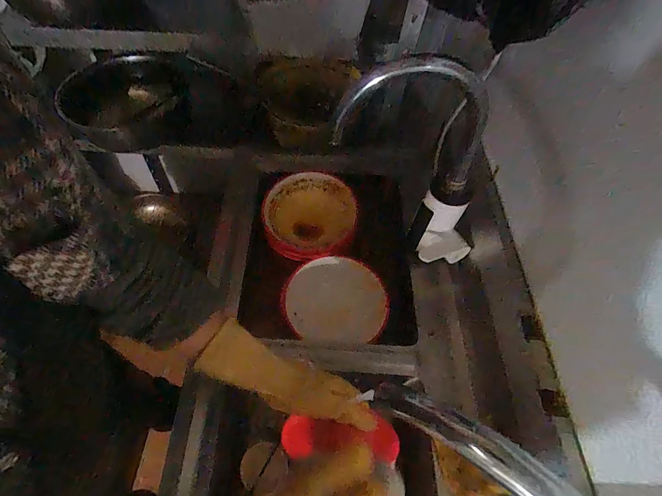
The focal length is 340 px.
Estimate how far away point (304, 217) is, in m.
0.723
